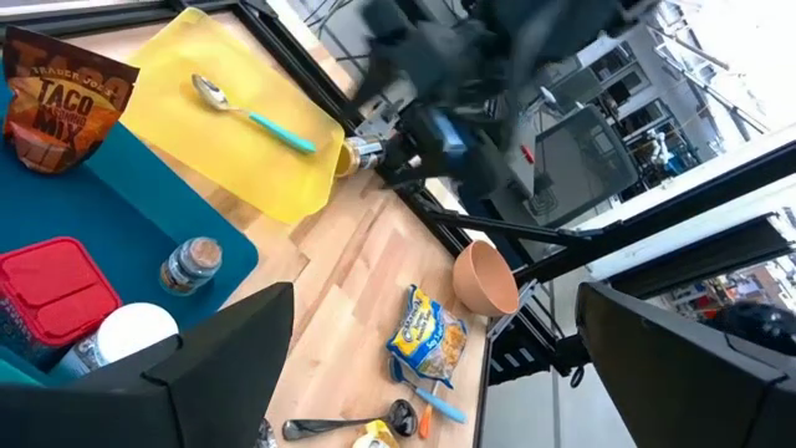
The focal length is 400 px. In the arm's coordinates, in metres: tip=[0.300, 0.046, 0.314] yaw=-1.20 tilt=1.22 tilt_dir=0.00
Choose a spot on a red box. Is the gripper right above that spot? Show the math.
Red box: at (50, 293)
Spot straight below the gripper: below the image
Error right in the image ≈ -0.080 m
Error up in the image ≈ 0.075 m
Image right, in the arm's axes = (cos(yaw), sin(yaw)) = (cos(-1.20), sin(-1.20)) = (0.362, -0.932)
Image up, in the arm's axes = (-sin(yaw), cos(yaw)) = (0.932, 0.362)
Move = error right · image right + error up · image up = -0.080 · (0.362, -0.932) + 0.075 · (0.932, 0.362) = (0.041, 0.102) m
New position = tip + move = (0.300, 0.046) + (0.041, 0.102) = (0.341, 0.148) m
Length of the move = √(0.041² + 0.102²) = 0.110 m
Lined up (within 0.02 m)? 0.110 ≥ 0.02, so no
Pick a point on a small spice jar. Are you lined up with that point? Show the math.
Small spice jar: at (190, 264)
Spot straight below the gripper: below the image
Error right in the image ≈ -0.004 m
Error up in the image ≈ 0.152 m
Image right, in the arm's axes = (cos(yaw), sin(yaw)) = (cos(-1.20), sin(-1.20)) = (0.362, -0.932)
Image up, in the arm's axes = (-sin(yaw), cos(yaw)) = (0.932, 0.362)
Move = error right · image right + error up · image up = -0.004 · (0.362, -0.932) + 0.152 · (0.932, 0.362) = (0.140, 0.059) m
New position = tip + move = (0.300, 0.046) + (0.140, 0.059) = (0.440, 0.105) m
Length of the move = √(0.140² + 0.059²) = 0.152 m
Lined up (within 0.02 m)? 0.152 ≥ 0.02, so no
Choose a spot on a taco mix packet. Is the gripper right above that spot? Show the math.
Taco mix packet: at (56, 106)
Spot straight below the gripper: below the image
Error right in the image ≈ -0.147 m
Error up in the image ≈ 0.224 m
Image right, in the arm's axes = (cos(yaw), sin(yaw)) = (cos(-1.20), sin(-1.20)) = (0.362, -0.932)
Image up, in the arm's axes = (-sin(yaw), cos(yaw)) = (0.932, 0.362)
Move = error right · image right + error up · image up = -0.147 · (0.362, -0.932) + 0.224 · (0.932, 0.362) = (0.156, 0.218) m
New position = tip + move = (0.300, 0.046) + (0.156, 0.218) = (0.456, 0.264) m
Length of the move = √(0.156² + 0.218²) = 0.268 m
Lined up (within 0.02 m)? 0.268 ≥ 0.02, so no
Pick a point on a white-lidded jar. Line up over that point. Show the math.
White-lidded jar: at (134, 331)
Spot straight below the gripper: below the image
Error right in the image ≈ -0.031 m
Error up in the image ≈ 0.057 m
Image right, in the arm's axes = (cos(yaw), sin(yaw)) = (cos(-1.20), sin(-1.20)) = (0.362, -0.932)
Image up, in the arm's axes = (-sin(yaw), cos(yaw)) = (0.932, 0.362)
Move = error right · image right + error up · image up = -0.031 · (0.362, -0.932) + 0.057 · (0.932, 0.362) = (0.042, 0.050) m
New position = tip + move = (0.300, 0.046) + (0.042, 0.050) = (0.342, 0.096) m
Length of the move = √(0.042² + 0.050²) = 0.065 m
Already lined up (within 0.02 m)? 0.065 ≥ 0.02, so no
